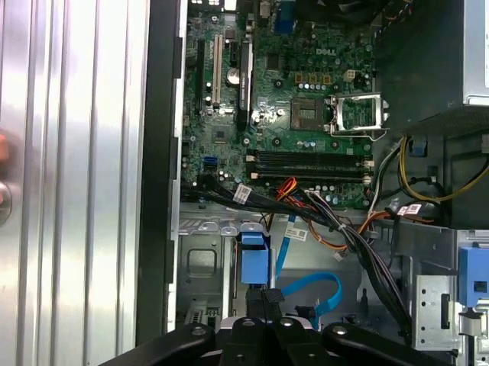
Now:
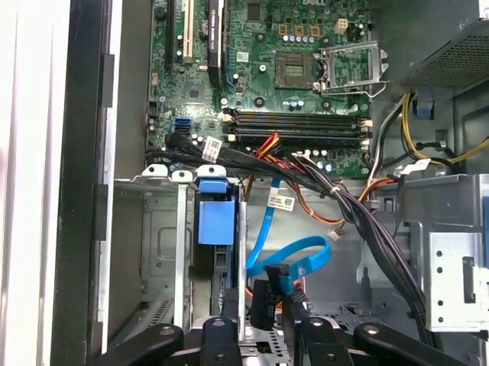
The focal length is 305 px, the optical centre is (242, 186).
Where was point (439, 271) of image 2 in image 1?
[423, 305]
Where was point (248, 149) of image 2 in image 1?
[267, 184]
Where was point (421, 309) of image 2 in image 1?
[408, 330]
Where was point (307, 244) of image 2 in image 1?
[322, 278]
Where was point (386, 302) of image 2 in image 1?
[380, 316]
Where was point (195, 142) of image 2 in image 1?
[221, 178]
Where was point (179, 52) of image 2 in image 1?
[208, 98]
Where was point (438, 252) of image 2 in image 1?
[423, 290]
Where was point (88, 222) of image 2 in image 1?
[161, 270]
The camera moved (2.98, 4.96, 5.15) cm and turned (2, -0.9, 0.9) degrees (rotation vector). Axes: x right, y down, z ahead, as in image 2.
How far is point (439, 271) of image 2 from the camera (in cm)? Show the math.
Same point in image 1: (423, 305)
Lens distortion: small
With the camera's turn undone = (423, 305) rotated by (-2, 0.9, -0.9) degrees = (434, 316)
Shift in y = 316 - 271 = 45 px
Pixels from centre = 316 - 186 = 130 px
Depth = (focal length * move down - pixels from centre * move ahead) / shift = (305 * 4.96 - 130 * 5.15) / 45 = (1512.8 - 669.5) / 45 = 843.3 / 45 = 18.7 cm
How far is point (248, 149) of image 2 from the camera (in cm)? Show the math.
Same point in image 1: (267, 184)
Lens distortion: small
With the camera's turn undone = (267, 184) rotated by (-2, 0.9, -0.9) degrees = (272, 194)
Shift in y = 194 - 149 = 45 px
Pixels from centre = 194 - 186 = 8 px
Depth = (focal length * move down - pixels from centre * move ahead) / shift = (305 * 4.96 - 8 * 5.15) / 45 = (1512.8 - 41.2) / 45 = 1471.6 / 45 = 32.7 cm
